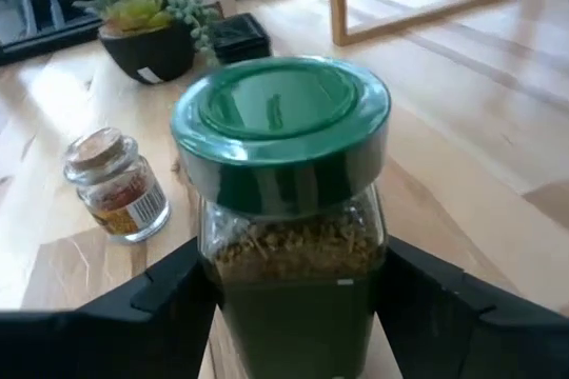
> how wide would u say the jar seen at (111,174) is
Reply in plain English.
roughly 3.8 cm
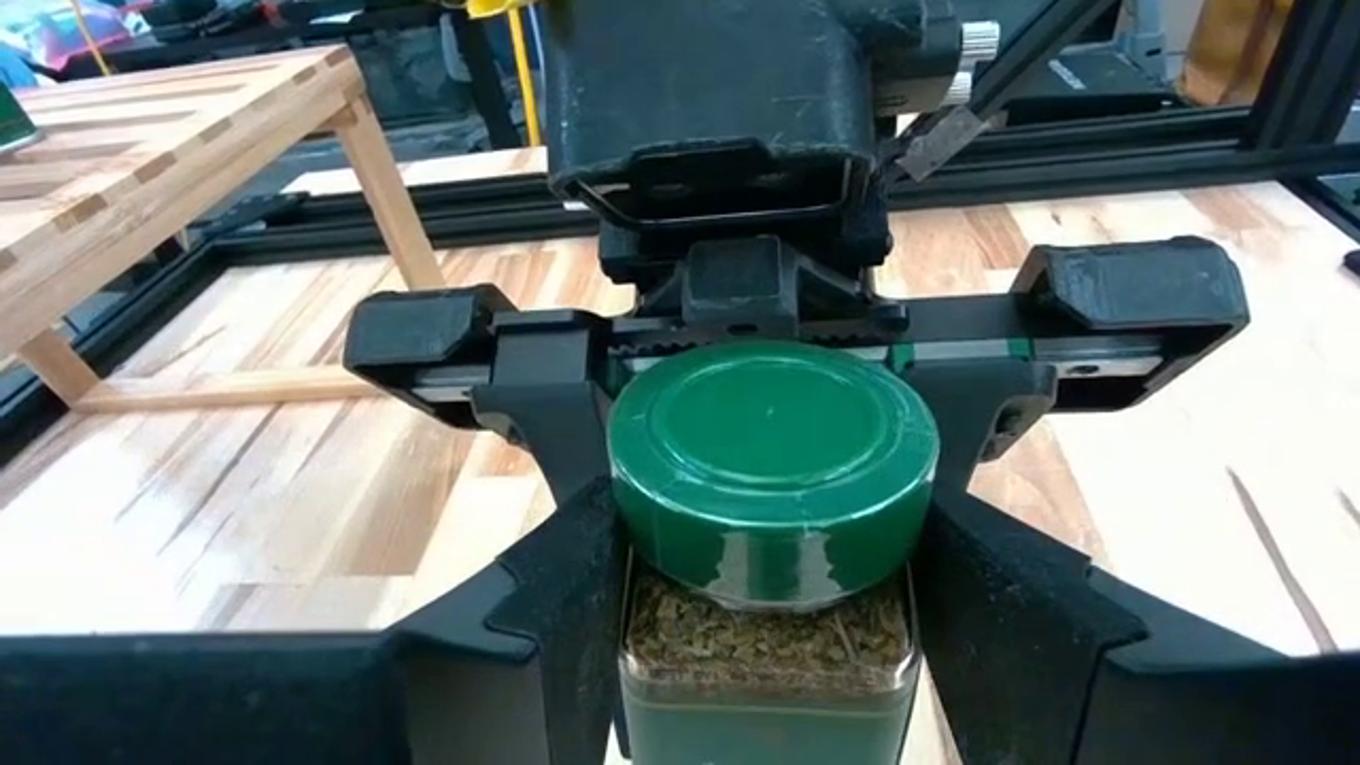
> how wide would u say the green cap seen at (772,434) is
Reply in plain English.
roughly 3.9 cm
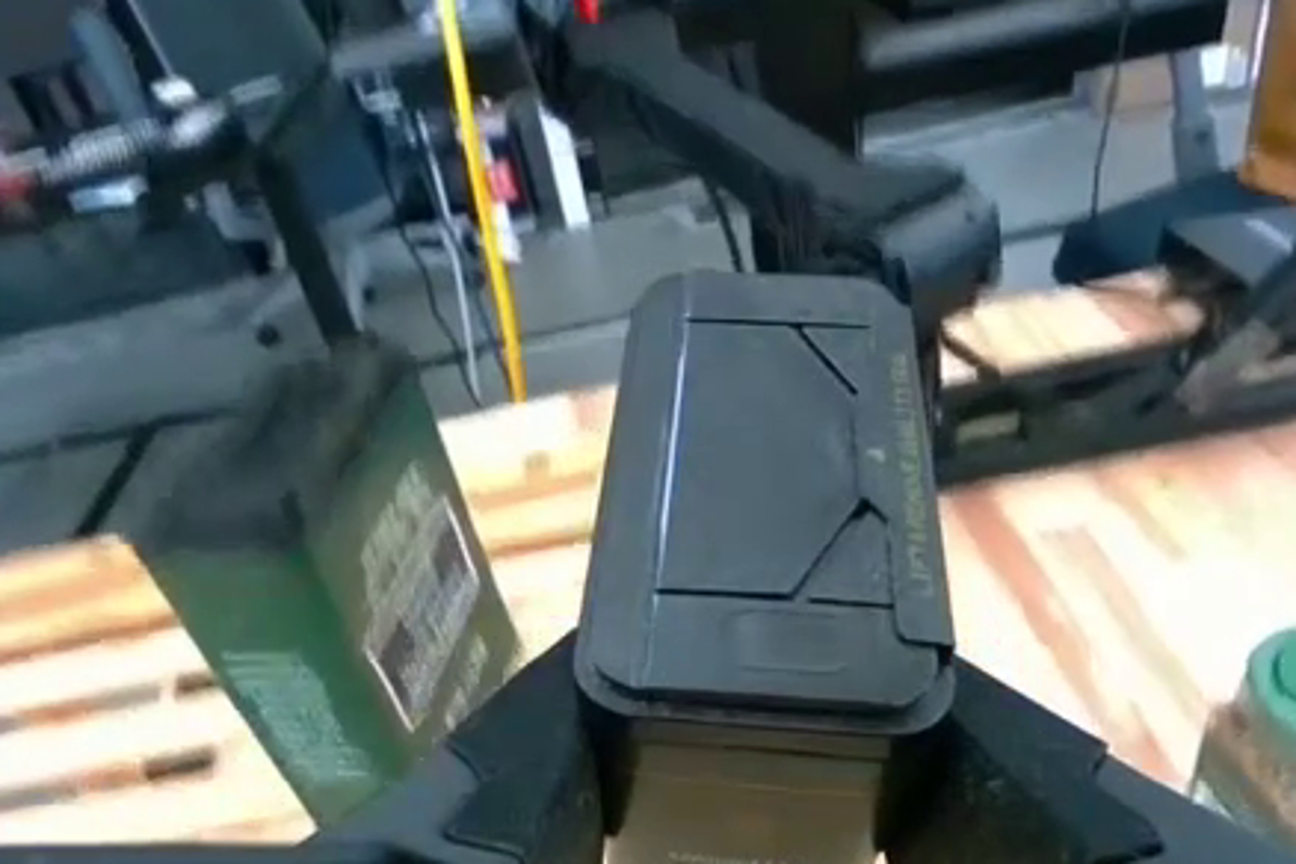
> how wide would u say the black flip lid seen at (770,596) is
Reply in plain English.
roughly 3.2 cm
